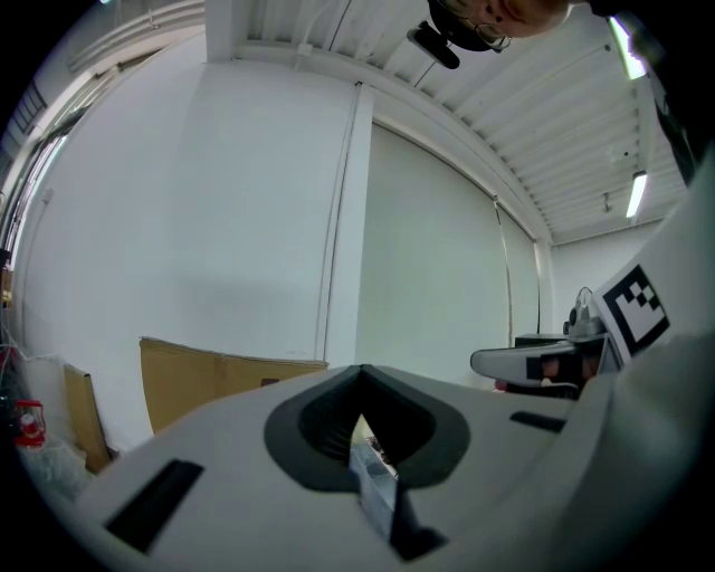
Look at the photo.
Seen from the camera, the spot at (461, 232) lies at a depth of 1149 millimeters.
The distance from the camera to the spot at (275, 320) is 474 millimeters.
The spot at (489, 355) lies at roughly 131 millimeters from the camera.
